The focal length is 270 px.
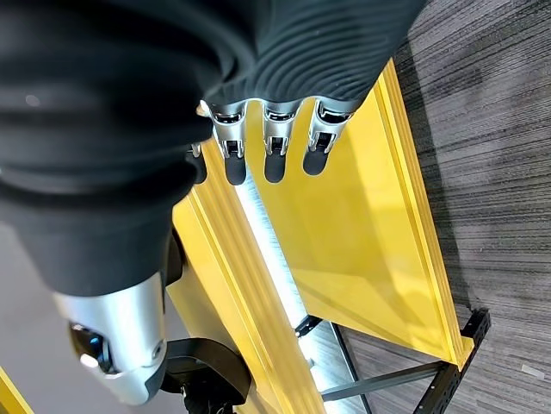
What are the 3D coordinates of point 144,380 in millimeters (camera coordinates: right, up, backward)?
(-37, -51, -86)

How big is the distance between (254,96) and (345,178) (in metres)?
0.462

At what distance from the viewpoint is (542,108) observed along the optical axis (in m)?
0.394

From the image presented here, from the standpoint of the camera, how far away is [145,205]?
0.185 ft

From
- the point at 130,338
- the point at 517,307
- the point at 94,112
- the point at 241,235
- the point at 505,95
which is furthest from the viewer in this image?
the point at 517,307

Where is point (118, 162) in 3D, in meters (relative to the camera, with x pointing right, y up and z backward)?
(-0.026, 0.010, -0.049)

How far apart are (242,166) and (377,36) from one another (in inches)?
4.49

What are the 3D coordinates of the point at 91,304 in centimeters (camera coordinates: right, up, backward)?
(-4.0, -2.0, -6.4)

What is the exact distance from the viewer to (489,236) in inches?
20.21

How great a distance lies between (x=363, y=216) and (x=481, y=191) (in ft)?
0.688

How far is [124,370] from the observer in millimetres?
79

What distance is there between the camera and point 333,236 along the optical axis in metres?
0.619

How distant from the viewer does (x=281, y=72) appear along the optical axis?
7.7cm

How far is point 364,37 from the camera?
6.9cm

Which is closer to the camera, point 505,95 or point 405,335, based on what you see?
point 505,95

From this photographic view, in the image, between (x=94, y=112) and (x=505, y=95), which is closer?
(x=94, y=112)

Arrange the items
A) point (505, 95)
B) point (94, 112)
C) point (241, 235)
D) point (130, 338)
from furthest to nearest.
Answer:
point (505, 95) → point (241, 235) → point (130, 338) → point (94, 112)

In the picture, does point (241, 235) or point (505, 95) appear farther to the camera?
point (505, 95)

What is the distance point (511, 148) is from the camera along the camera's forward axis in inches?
17.34

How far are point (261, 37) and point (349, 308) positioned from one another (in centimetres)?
72.2

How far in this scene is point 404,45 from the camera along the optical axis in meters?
0.500

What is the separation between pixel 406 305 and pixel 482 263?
0.176 metres
